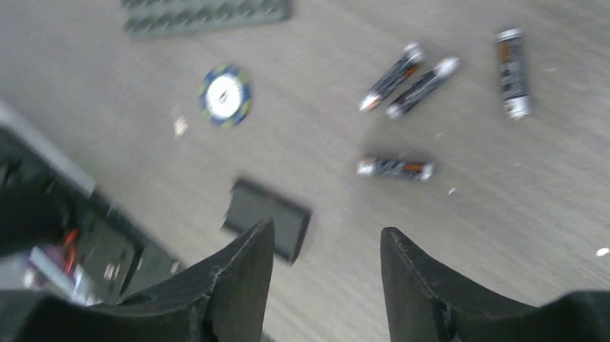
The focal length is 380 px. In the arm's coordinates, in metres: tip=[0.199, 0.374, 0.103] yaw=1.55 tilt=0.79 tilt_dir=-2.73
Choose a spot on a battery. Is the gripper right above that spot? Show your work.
Battery: pixel (509, 39)
Where the gripper would land: (385, 193)
Gap right in the picture ≈ 0.062 m
Gap up in the picture ≈ 0.082 m
Picture right, in the arm's axes = (cos(yaw), sin(yaw)) = (cos(1.55), sin(1.55)) = (0.021, 1.000)
Picture up, in the arm's axes = (-sin(yaw), cos(yaw)) = (-1.000, 0.021)
Move = gap right × picture right + gap up × picture up = 0.062 × (0.021, 1.000) + 0.082 × (-1.000, 0.021) = (-0.081, 0.064) m
Target = tip + move = (0.199, 0.374) + (-0.081, 0.064) = (0.118, 0.438) m
Length of the move = √((-0.081)² + 0.064²) = 0.103 m
Lined up (within 0.02 m)? 0.103 ≥ 0.02, so no
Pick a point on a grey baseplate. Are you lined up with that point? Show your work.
Grey baseplate: pixel (172, 6)
Where the gripper would land: (385, 193)
Gap right in the picture ≈ -0.141 m
Gap up in the picture ≈ 0.117 m
Picture right, in the arm's axes = (cos(yaw), sin(yaw)) = (cos(1.55), sin(1.55)) = (0.021, 1.000)
Picture up, in the arm's axes = (-sin(yaw), cos(yaw)) = (-1.000, 0.021)
Move = gap right × picture right + gap up × picture up = -0.141 × (0.021, 1.000) + 0.117 × (-1.000, 0.021) = (-0.120, -0.139) m
Target = tip + move = (0.199, 0.374) + (-0.120, -0.139) = (0.079, 0.235) m
Length of the move = √((-0.120)² + (-0.139)²) = 0.184 m
Lined up (within 0.02 m)? 0.184 ≥ 0.02, so no
